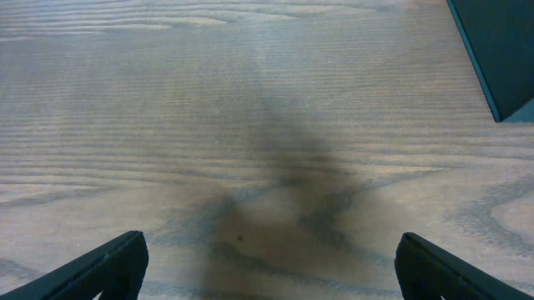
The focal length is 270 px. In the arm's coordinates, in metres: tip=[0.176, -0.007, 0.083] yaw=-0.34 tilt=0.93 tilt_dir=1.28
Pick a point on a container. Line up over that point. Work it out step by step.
Container: pixel (501, 50)
Where the gripper would land: (275, 265)
Gap right in the image ≈ 0.179 m
Gap up in the image ≈ 0.154 m
Image right, in the arm's axes = (cos(yaw), sin(yaw)) = (cos(-0.34), sin(-0.34)) = (0.943, -0.333)
Image up, in the arm's axes = (-sin(yaw), cos(yaw)) = (0.333, 0.943)
Move = gap right × image right + gap up × image up = 0.179 × (0.943, -0.333) + 0.154 × (0.333, 0.943) = (0.220, 0.086) m
Target = tip + move = (0.176, -0.007) + (0.220, 0.086) = (0.396, 0.079) m
Length of the move = √(0.220² + 0.086²) = 0.236 m
Already lined up (within 0.02 m)? 0.236 ≥ 0.02, so no
